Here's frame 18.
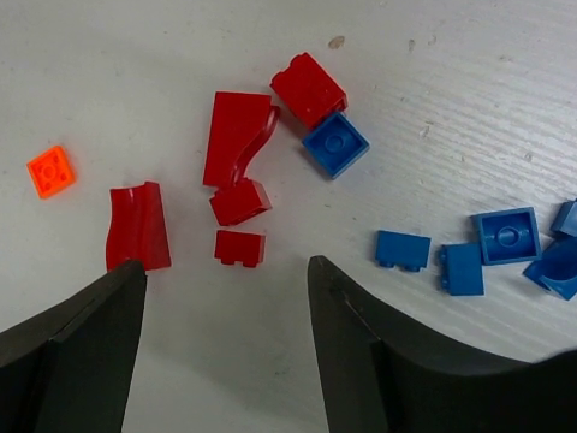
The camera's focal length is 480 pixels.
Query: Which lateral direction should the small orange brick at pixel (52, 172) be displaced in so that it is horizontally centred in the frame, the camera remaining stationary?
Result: right
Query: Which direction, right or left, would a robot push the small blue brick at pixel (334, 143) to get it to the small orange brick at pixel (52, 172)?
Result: left
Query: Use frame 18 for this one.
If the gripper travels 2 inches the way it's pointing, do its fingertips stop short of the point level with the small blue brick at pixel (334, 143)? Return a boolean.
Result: false
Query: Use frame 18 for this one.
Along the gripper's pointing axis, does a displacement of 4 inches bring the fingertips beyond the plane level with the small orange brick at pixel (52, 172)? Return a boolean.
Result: true
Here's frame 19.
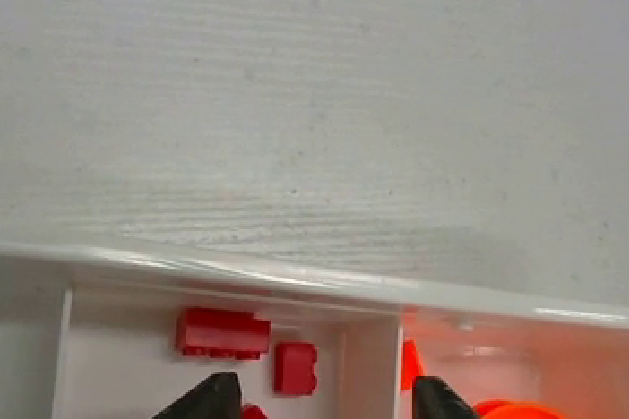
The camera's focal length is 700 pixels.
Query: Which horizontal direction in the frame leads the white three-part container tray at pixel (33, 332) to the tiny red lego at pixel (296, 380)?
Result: right
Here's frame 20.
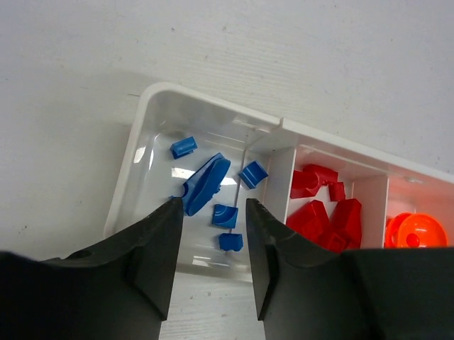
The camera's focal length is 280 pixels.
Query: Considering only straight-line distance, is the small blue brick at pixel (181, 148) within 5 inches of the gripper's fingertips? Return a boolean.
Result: true
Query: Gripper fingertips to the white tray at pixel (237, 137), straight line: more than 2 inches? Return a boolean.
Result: true
